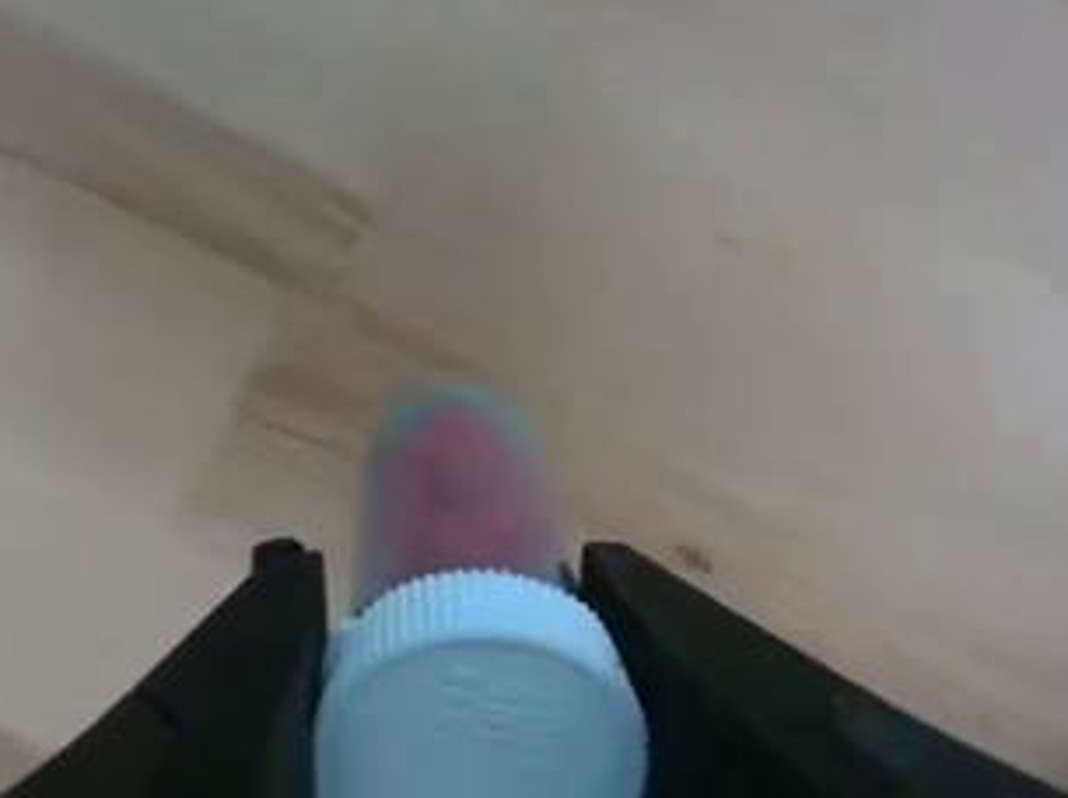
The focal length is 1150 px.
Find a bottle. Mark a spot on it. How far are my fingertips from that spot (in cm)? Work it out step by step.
Where the fingertips would meet: pixel (485, 605), depth ≈ 10.9 cm
Bottle: pixel (484, 754), depth ≈ 8.6 cm
Forward = object depth − fingertip depth = 8.6 − 10.9 = -2.3 cm
Right of the fingertips ≈ -0.2 cm
Down from the fingertips ≈ 0.7 cm
Total distance = √(forward² + right² + down²) = √((-2.3)² + (-0.2)² + 0.7²) = 2.4 cm
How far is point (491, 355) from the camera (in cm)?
15.7
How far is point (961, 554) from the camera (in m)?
0.158
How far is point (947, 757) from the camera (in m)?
0.067
